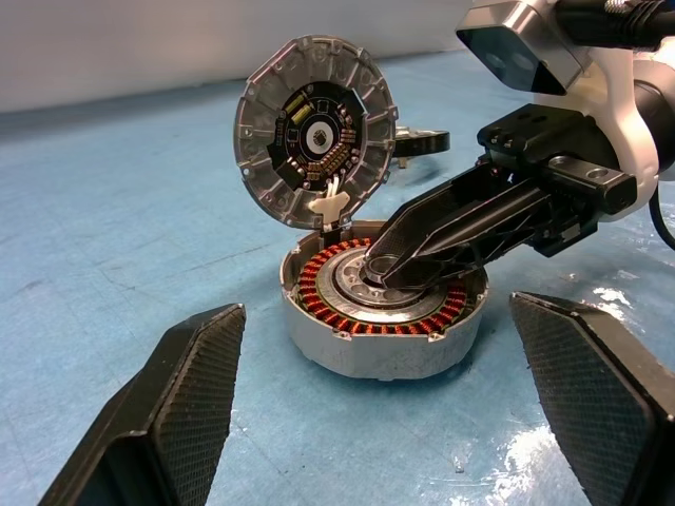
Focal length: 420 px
Query: Verify: the lid at (x=316, y=134) has smaller depth from the camera than the spot at pixel (x=139, y=185). Answer yes or no.
Result: Yes
Query: Verify: the spot at pixel (x=415, y=485) has smaller depth from the camera than the spot at pixel (x=30, y=234). Answer yes or no.
Result: Yes
Query: Verify: the spot at pixel (x=216, y=390) has smaller depth from the camera than the spot at pixel (x=280, y=478). Answer yes or no.
Result: Yes
Query: Verify: the spot at pixel (x=605, y=446) has smaller depth from the camera than the spot at pixel (x=442, y=486). Answer yes or no.
Result: Yes
Query: Distance from the lid at (x=316, y=134) to the spot at pixel (x=280, y=478), in cm? Tell me briefly.
Result: Best guess: 15.0 centimeters.
Query: Estimate the distance that separates the spot at pixel (x=605, y=446) and the spot at pixel (x=415, y=485). (in cm) Tell me briefly.
Result: Estimated: 9.2 centimeters.
Query: Tell me how far it is between the spot at pixel (x=442, y=486) and the spot at pixel (x=30, y=234). (in cm) Tell me briefly.
Result: Close to 29.0 centimeters.
